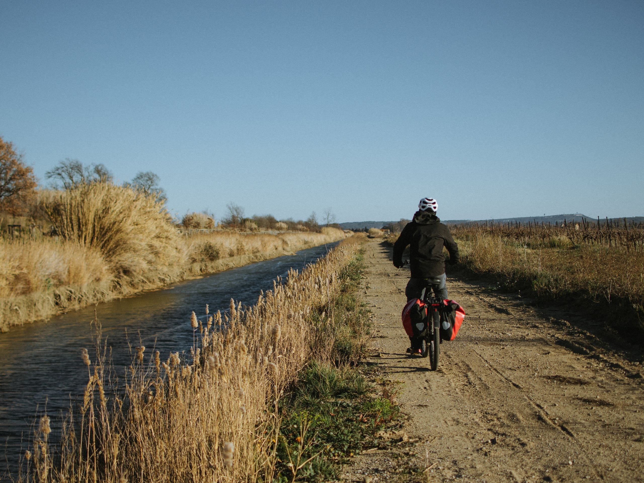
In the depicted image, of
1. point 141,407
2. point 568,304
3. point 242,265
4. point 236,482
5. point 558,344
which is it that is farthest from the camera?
point 242,265

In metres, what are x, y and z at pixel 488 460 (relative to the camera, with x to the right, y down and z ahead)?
(1.33, 1.75, 3.57)

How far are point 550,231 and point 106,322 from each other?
2660 centimetres

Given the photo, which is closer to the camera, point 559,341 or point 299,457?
point 299,457

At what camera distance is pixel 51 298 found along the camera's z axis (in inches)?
529

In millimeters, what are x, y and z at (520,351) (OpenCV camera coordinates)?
(3041, 1689, 6859)

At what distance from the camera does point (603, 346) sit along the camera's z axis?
22.3ft

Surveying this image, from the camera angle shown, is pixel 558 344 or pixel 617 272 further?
pixel 617 272

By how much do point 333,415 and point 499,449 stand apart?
1.55 meters

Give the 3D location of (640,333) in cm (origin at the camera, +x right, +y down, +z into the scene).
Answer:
(485, 141, 682)

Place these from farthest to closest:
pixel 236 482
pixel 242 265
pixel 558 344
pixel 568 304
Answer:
pixel 242 265, pixel 568 304, pixel 558 344, pixel 236 482

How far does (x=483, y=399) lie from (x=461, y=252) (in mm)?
17163

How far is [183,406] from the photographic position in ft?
12.0

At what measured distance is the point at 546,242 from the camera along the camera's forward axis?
25.5 meters

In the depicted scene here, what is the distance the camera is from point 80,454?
3158 millimetres

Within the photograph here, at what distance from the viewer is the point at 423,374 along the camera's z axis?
5.94 metres

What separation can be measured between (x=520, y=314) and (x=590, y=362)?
12.0ft

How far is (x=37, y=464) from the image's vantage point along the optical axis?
2.80 metres

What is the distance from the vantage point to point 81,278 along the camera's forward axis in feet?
50.0

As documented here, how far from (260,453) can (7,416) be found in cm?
445

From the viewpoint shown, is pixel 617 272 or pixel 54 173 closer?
pixel 617 272

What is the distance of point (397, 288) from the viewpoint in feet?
48.8

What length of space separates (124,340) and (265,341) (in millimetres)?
5629
